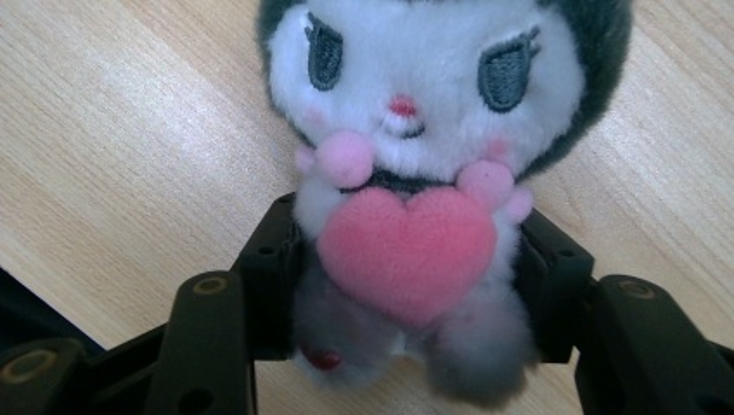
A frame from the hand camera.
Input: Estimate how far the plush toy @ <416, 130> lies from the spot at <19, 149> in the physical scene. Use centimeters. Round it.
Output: Approx. 13 cm.
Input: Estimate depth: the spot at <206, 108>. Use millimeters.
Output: Approx. 110 mm.
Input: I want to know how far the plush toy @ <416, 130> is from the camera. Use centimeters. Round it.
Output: Approx. 6 cm.
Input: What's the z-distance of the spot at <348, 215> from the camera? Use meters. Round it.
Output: Approx. 0.06 m.
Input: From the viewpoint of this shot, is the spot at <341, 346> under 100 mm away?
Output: Yes.
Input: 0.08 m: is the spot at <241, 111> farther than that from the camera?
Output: Yes.
